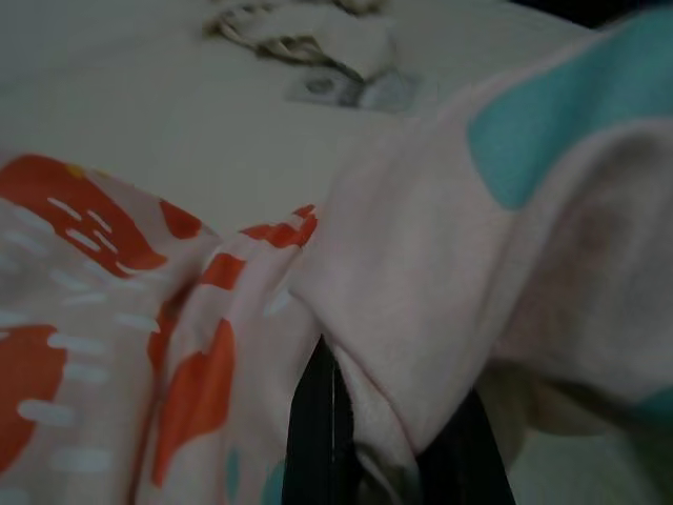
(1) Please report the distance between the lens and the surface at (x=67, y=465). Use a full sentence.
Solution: The camera sees the surface at (x=67, y=465) at a depth of 116 millimeters.
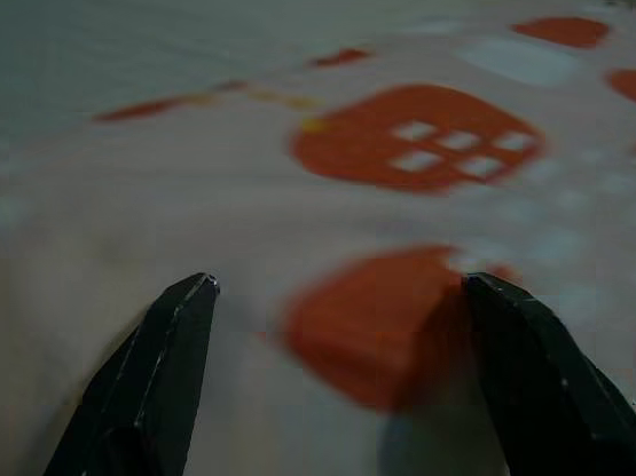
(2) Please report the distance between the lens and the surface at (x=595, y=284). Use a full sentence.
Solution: The camera sees the surface at (x=595, y=284) at a depth of 123 millimeters.
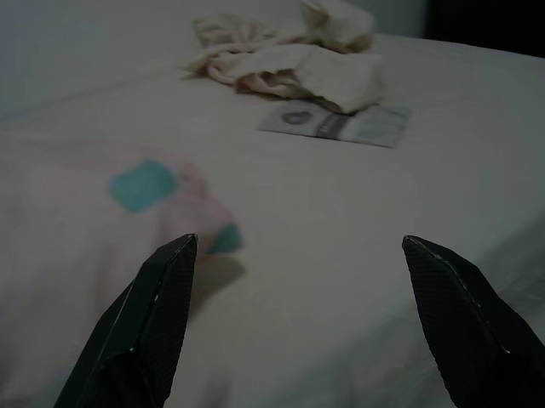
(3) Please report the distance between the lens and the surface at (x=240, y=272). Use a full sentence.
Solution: The camera sees the surface at (x=240, y=272) at a depth of 322 millimeters.
